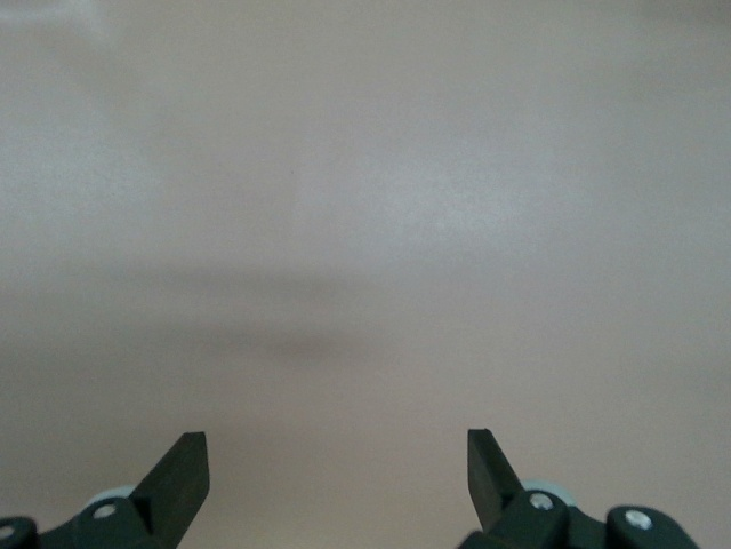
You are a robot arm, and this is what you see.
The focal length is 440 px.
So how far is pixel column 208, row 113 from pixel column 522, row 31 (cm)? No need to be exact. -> Approx. 43cm
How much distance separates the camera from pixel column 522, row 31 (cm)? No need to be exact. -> Approx. 57cm
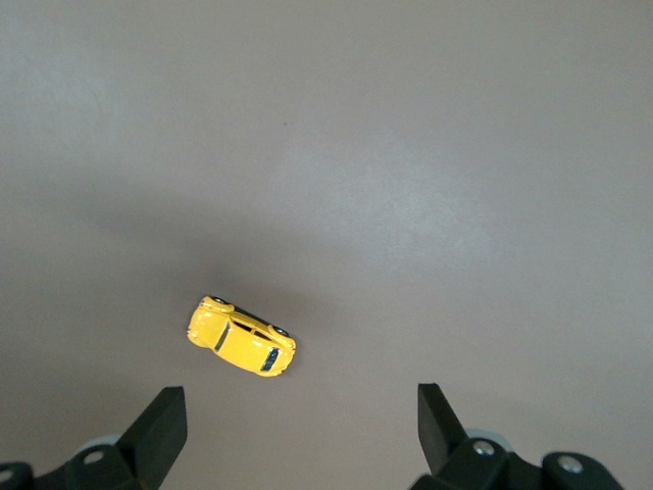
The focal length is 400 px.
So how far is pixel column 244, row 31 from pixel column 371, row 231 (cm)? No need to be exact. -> Approx. 23cm
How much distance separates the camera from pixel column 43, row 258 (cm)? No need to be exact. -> Approx. 39cm
